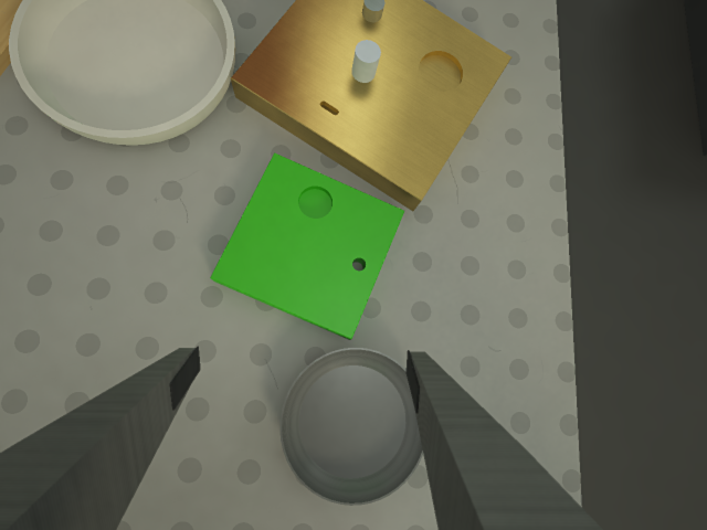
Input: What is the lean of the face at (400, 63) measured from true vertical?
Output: about 90 degrees
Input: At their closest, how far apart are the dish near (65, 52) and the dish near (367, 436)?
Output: about 16.7cm
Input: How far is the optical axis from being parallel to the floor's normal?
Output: about 13 degrees
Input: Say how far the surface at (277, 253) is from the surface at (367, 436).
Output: about 12.5cm
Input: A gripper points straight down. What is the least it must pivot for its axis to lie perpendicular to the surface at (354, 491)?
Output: about 47 degrees
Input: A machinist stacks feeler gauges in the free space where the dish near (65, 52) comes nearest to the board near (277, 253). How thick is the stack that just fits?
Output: about 4.9cm
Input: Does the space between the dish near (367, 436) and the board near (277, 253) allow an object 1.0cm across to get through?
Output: no
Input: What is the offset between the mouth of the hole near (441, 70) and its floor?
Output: about 0.4cm
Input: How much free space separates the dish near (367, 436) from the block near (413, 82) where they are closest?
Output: about 9.9cm
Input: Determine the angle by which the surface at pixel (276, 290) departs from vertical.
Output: about 90 degrees
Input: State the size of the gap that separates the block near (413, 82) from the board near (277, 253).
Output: about 0.8cm
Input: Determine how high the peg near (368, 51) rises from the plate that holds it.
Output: about 2.0cm
